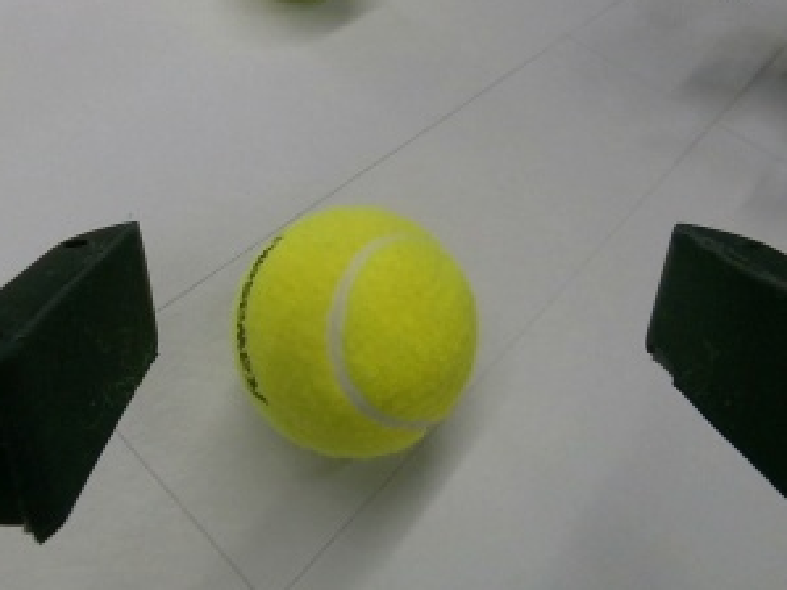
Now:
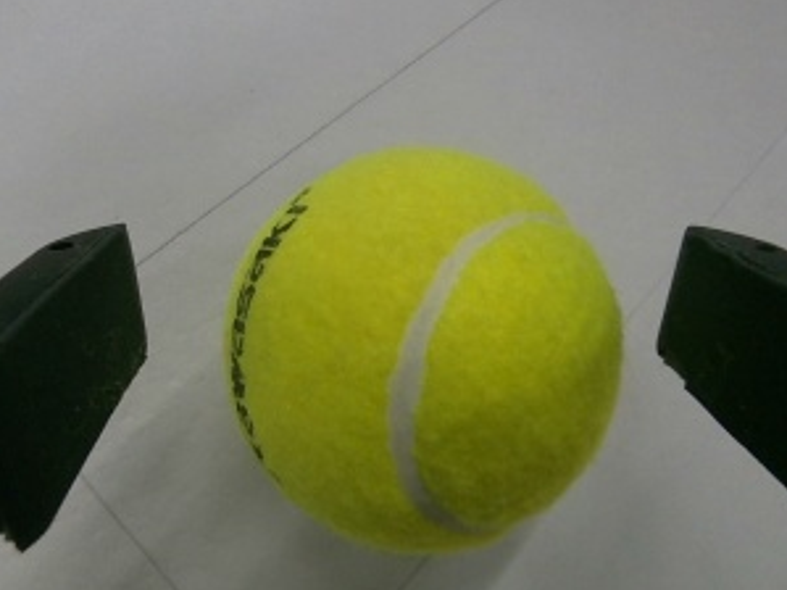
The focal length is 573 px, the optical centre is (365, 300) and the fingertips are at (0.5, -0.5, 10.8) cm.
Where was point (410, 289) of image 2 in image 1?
[337, 267]
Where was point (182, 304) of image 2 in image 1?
[199, 329]
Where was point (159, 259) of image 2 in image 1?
[182, 300]
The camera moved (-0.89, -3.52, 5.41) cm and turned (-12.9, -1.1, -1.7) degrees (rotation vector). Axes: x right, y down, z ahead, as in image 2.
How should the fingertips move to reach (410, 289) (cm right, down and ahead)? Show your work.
Match in image 1: (337, 267)
Lens distortion: small
Corrected for the turn = (337, 267) rotated by (12.9, 1.1, 1.7) degrees = (350, 133)
Shift in y = 133 - 289 = -156 px
Pixels from centre = 133 - 300 = -167 px
Depth = (focal length * move down - pixels from centre * move ahead) / shift = (573 * (-3.52) - (-167) * 5.41) / (-156) = (-2016.96 - (-903.47)) / (-156) = -1113.49 / (-156) = 7.1 cm
Right of the camera = (x - centre x) * depth / focal length = (410 - 365) * 7.1 / 573 = 0.6 cm
Down from the camera = (y - centre y) * depth / focal length = (289 - 300) * 7.1 / 573 = -0.1 cm
Offset = (right, down, depth) - fingertips = (0.6, -0.1, 7.1) - (0.5, -0.5, 10.8) = (0.1, 0.4, -3.7) cm
Between the fingers? maybe
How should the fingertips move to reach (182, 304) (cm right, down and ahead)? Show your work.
Match in image 1: (199, 329)
Lens distortion: small
Corrected for the turn = (199, 329) rotated by (12.9, 1.1, 1.7) degrees = (210, 194)
Shift in y = 194 - 304 = -110 px
Pixels from centre = 194 - 300 = -106 px
Depth = (focal length * move down - pixels from centre * move ahead) / shift = (573 * (-3.52) - (-106) * 5.41) / (-110) = (-2016.96 - (-573.46)) / (-110) = -1443.5 / (-110) = 13.1 cm
Right of the camera = (x - centre x) * depth / focal length = (182 - 365) * 13.1 / 573 = -4.2 cm
Down from the camera = (y - centre y) * depth / focal length = (304 - 300) * 13.1 / 573 = 0.1 cm
Offset = (right, down, depth) - fingertips = (-4.2, 0.1, 13.1) - (0.5, -0.5, 10.8) = (-4.7, 0.6, 2.3) cm
Between the fingers? no
